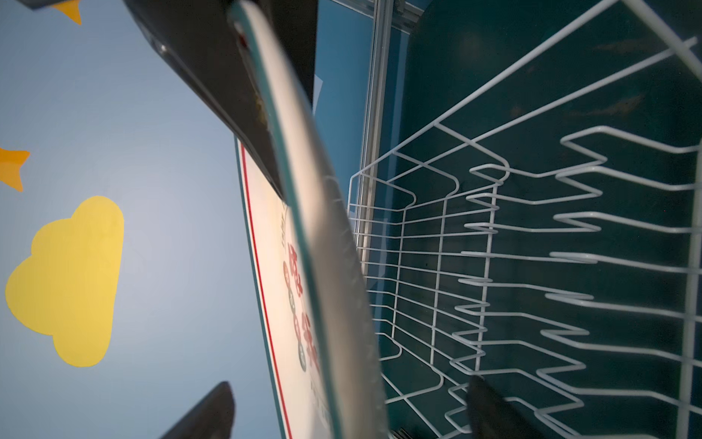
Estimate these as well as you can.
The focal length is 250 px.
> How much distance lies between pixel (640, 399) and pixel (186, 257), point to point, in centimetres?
56.0 cm
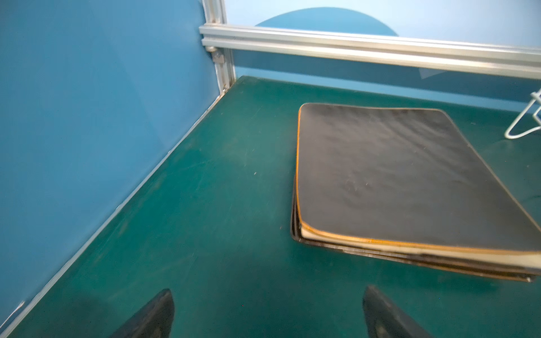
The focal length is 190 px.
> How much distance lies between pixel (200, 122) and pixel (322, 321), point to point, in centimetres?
31.6 cm
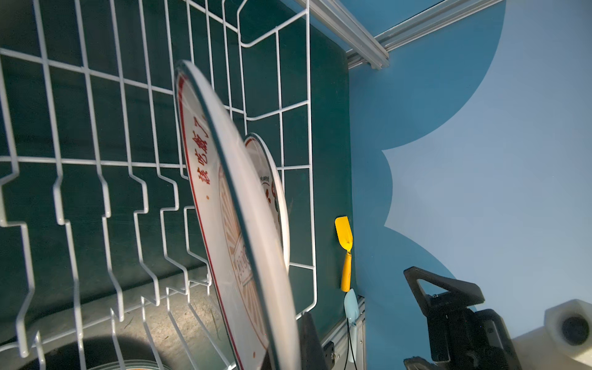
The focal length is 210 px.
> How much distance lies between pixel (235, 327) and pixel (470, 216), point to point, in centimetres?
59.2 cm
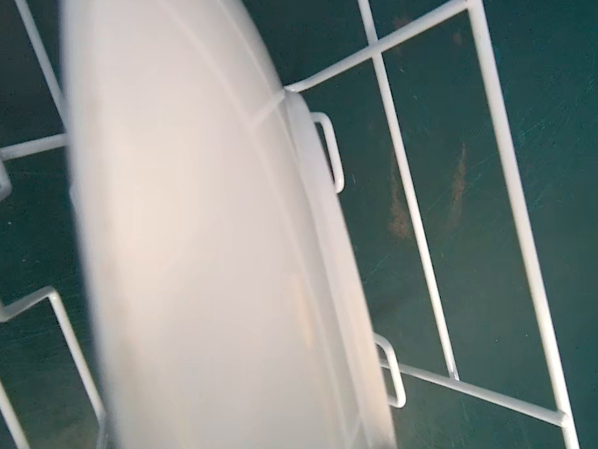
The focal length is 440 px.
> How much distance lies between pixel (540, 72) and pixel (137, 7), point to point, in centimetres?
30.0 cm
